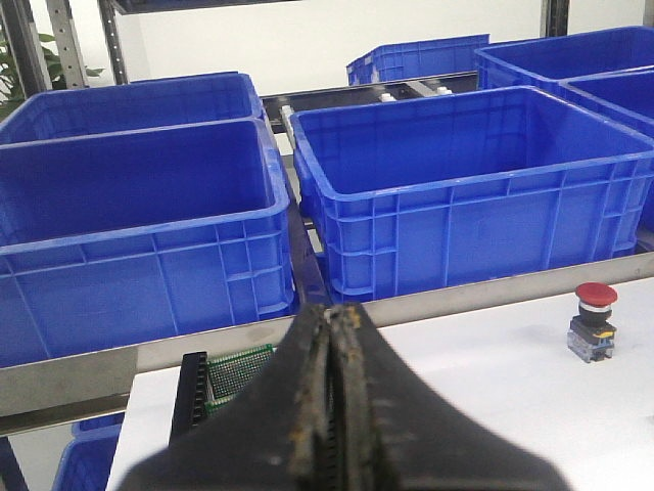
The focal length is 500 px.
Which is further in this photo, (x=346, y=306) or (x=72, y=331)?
(x=72, y=331)

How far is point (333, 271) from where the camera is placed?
618mm

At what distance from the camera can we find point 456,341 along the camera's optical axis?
0.588 meters

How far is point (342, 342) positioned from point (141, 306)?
505mm

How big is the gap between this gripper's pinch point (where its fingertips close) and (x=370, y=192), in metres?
0.436

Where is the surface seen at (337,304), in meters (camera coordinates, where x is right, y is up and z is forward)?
(0.012, -0.097, 0.617)

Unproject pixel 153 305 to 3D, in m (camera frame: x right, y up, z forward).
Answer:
(-0.191, -0.088, 0.556)

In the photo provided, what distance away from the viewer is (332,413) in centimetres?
11.4

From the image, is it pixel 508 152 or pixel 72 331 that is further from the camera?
pixel 508 152

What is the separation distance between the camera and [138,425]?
51.1cm

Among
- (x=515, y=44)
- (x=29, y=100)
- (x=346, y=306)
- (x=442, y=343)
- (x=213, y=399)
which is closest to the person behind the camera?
(x=346, y=306)

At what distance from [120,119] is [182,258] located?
597 millimetres

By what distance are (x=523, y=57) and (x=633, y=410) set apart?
87.2cm

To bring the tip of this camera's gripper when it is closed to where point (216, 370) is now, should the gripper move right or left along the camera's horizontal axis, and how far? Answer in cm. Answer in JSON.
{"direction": "left", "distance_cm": 9.7}

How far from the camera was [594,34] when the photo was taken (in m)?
1.143

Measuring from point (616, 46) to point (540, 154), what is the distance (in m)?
0.525

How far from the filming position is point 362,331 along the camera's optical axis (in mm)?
97

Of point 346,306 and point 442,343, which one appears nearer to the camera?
point 346,306

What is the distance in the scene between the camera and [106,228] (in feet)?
2.654

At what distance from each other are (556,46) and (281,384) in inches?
49.45

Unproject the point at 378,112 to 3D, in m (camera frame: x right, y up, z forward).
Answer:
(0.082, 0.182, 0.811)

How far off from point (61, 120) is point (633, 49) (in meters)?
1.249

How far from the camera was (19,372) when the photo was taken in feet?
1.809

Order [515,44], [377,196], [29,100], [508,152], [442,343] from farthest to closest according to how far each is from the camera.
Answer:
[515,44] > [29,100] > [508,152] > [442,343] > [377,196]

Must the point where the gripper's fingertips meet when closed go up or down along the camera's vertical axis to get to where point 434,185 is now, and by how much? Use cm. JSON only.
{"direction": "up", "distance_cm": 7.7}

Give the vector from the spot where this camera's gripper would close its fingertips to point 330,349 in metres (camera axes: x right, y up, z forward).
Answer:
(0.001, 0.007, -0.012)

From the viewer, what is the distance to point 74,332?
1.812 feet
